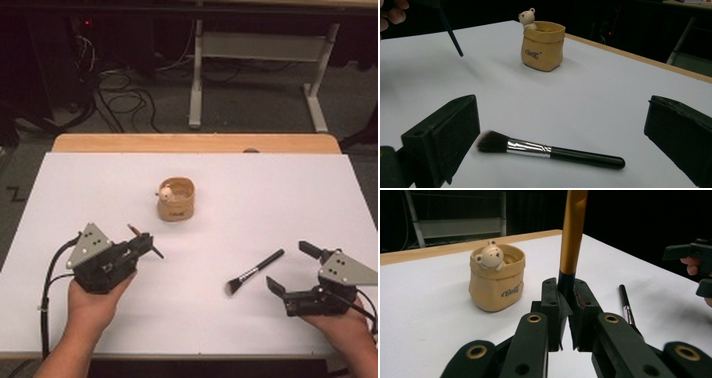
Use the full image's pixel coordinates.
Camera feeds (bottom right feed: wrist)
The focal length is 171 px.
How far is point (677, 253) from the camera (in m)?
0.286
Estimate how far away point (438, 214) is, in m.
1.407
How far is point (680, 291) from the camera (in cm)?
38.8
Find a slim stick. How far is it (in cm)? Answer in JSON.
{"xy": [573, 228], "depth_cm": 7.4}
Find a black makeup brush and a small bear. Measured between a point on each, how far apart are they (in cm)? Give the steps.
Black makeup brush: at (626, 307), depth ≈ 29.5 cm
Small bear: at (491, 256), depth ≈ 19.9 cm
Difference in the image plane ≈ 21.6 cm
Depth difference = 29.5 - 19.9 = 9.6 cm
Total distance = √(difference in the image plane² + depth difference²) = √(21.6² + 9.6²) = 23.6 cm
